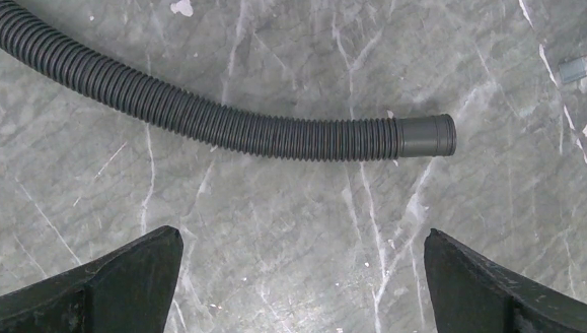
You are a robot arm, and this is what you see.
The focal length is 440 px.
Depth-wise, the point at (569, 100) exceeds the point at (74, 307) by 17.8cm.
The point at (74, 307) and the point at (280, 271) sit about 19.8cm from each other.
The range from the camera to the point at (525, 104) is 26.6cm.
Seen from the camera, the point at (319, 261) lies at a depth of 27.7cm.
From the lens, the point at (210, 207) is about 27.3cm away.
The estimated distance from the point at (536, 31) to the point at (525, 104) is 4.4cm.
